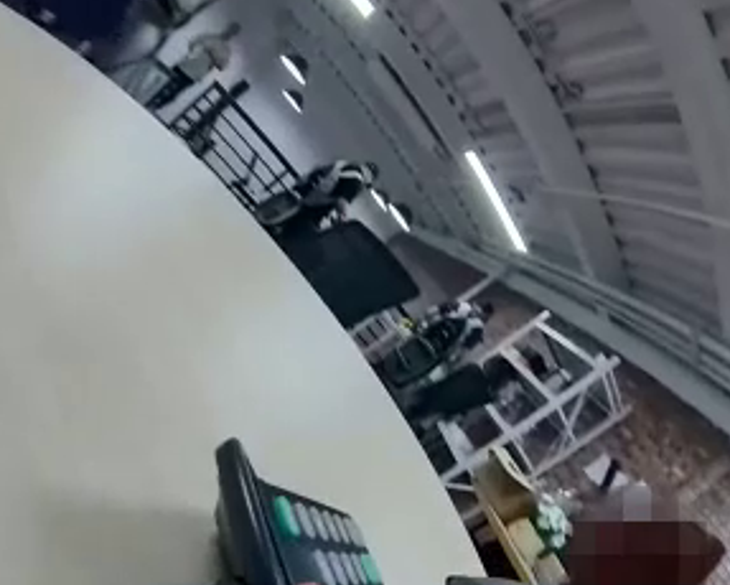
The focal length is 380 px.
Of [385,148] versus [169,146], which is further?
[385,148]

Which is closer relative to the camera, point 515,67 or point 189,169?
point 189,169

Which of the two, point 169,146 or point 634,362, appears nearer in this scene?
point 169,146

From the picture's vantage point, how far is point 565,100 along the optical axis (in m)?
2.89

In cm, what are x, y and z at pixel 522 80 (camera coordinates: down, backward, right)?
(-173.2, -292.6, 123.4)

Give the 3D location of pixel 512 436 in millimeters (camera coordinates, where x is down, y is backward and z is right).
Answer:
(992, -2531, 1083)

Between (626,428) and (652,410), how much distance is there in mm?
258

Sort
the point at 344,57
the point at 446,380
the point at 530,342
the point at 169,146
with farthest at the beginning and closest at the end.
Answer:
the point at 344,57 > the point at 530,342 > the point at 446,380 > the point at 169,146

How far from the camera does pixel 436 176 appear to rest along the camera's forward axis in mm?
5443

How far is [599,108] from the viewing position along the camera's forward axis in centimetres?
263.0

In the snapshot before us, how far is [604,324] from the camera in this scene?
3.52 metres

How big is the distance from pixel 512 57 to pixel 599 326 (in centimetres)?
252.7

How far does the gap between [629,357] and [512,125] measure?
245.6 centimetres

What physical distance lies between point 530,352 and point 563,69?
2280mm

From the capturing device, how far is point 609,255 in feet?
11.31

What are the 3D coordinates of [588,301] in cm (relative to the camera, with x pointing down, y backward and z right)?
(0.5, -368.6, 227.5)

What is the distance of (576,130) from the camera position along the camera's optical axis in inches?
119.31

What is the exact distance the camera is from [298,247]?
1.45 meters

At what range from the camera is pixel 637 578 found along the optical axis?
0.15m

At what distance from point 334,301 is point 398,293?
215mm

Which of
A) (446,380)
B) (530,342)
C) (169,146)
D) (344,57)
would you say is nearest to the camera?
(169,146)

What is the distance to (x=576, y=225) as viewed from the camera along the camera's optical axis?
3365mm

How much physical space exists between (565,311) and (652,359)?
1188 mm
